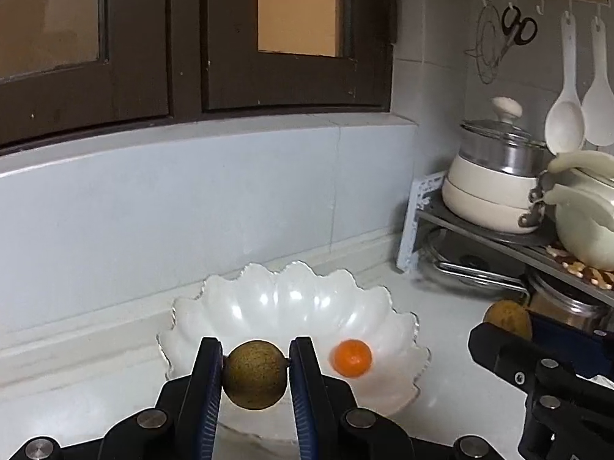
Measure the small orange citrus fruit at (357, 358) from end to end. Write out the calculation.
Real size ≈ 5.0 cm
Endpoints: (329, 358), (373, 358)
Apparent size = 373 − 329 = 44 px
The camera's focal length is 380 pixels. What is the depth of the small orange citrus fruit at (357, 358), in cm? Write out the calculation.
Depth = focal length × real size / apparent size = 380 × 5.0 / 44 = 43.2 cm
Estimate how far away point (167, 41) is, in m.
0.404
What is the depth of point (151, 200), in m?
0.410
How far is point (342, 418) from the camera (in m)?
0.076
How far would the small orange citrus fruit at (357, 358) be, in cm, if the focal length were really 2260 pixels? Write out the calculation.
Depth = focal length × real size / apparent size = 2260 × 5.0 / 44 = 256.8 cm
